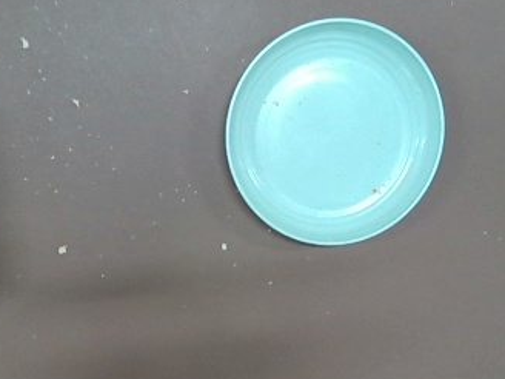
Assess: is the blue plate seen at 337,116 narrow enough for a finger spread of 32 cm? yes
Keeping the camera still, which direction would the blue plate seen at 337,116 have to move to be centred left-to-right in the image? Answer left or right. left
